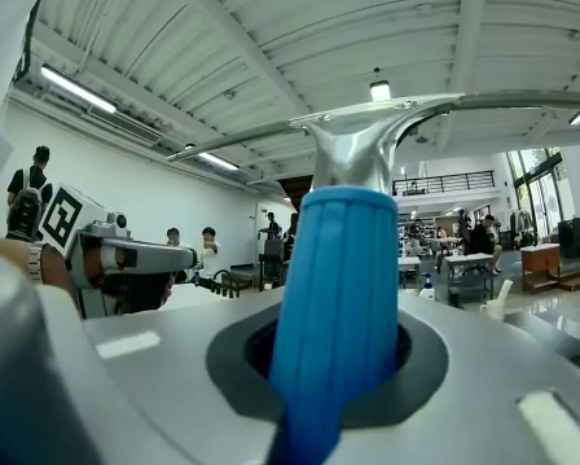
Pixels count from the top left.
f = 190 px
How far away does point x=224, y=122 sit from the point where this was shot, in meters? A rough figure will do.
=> 2.81 meters
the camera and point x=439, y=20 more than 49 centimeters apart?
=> yes
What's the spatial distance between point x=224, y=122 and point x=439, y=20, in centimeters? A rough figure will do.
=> 307 centimeters
